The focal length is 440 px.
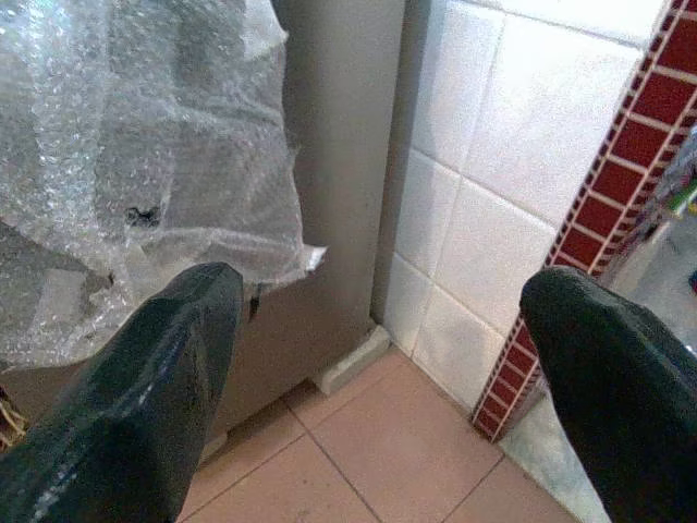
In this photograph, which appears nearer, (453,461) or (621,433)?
(621,433)

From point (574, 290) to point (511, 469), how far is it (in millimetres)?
915

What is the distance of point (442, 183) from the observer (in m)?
0.73

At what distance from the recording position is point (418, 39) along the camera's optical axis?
2.133 ft

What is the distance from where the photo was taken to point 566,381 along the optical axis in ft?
0.27

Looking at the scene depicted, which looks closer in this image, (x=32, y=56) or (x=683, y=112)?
(x=32, y=56)

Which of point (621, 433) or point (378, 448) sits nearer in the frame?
point (621, 433)

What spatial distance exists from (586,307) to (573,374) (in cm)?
1.3

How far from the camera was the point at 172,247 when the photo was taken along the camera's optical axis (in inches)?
15.35

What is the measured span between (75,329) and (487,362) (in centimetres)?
68.6

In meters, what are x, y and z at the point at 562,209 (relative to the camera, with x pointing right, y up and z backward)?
(0.291, 0.062, -0.588)

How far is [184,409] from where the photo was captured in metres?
0.07

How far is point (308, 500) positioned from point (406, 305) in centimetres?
42.3

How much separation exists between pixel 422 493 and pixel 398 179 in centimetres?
59.2

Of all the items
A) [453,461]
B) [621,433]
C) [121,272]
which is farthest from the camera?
[453,461]

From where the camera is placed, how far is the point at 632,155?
1.602ft

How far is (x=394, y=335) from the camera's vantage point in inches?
40.17

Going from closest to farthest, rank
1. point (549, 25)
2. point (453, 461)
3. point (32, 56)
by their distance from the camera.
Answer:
1. point (32, 56)
2. point (549, 25)
3. point (453, 461)

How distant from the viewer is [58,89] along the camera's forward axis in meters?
0.29

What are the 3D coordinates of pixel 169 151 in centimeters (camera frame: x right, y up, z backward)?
(-14.6, 8.5, -35.8)

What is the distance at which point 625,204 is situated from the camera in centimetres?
51.5

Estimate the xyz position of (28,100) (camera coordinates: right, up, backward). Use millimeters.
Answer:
(-205, 100, -282)

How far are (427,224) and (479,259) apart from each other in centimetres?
11.6
